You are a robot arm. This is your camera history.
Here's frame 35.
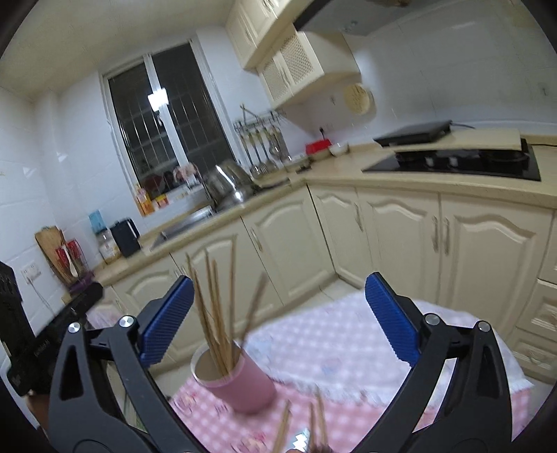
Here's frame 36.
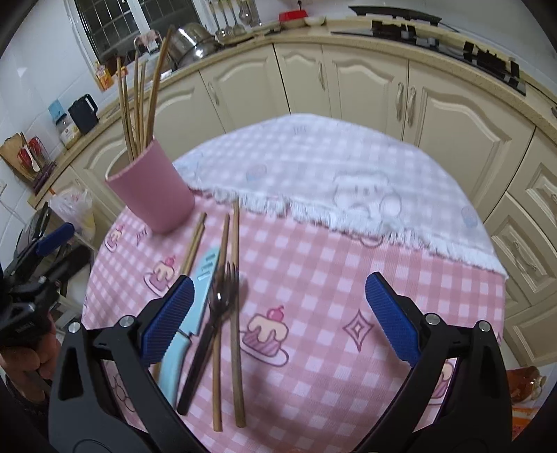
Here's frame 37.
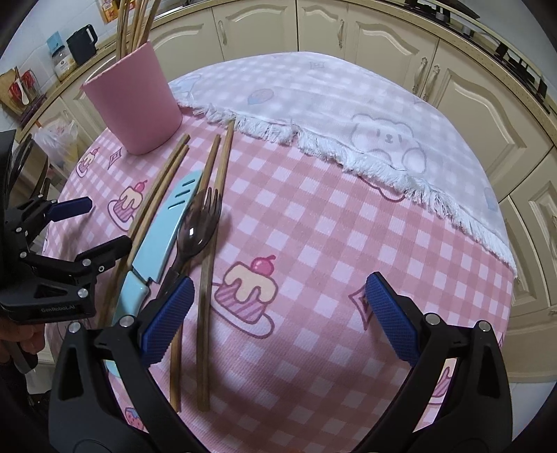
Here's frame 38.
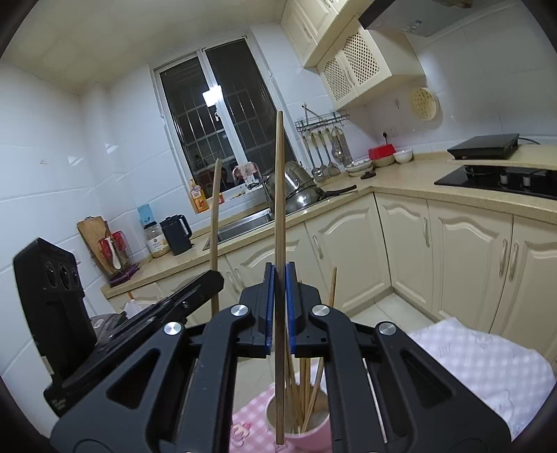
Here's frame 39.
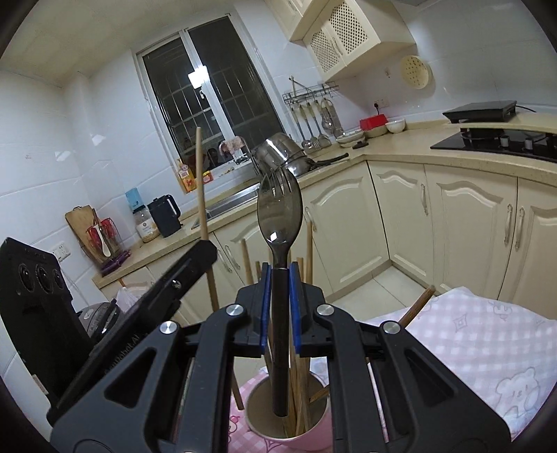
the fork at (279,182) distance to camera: 15.9 cm
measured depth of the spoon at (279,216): 13.7 cm
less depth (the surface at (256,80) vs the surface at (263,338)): the surface at (263,338)
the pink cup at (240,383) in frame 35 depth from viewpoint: 20.0 cm
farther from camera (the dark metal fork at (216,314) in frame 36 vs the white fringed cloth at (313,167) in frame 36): the white fringed cloth
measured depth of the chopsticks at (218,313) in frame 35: 25.7 cm
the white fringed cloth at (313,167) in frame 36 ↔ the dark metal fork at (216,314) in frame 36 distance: 20.1 cm
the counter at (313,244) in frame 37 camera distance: 14.0 cm
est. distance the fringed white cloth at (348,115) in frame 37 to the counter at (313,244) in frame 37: 13.6 cm
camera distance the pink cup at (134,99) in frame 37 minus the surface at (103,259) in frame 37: 3.3 cm
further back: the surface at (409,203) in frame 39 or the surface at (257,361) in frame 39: the surface at (257,361) in frame 39
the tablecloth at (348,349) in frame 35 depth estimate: 28.0 cm
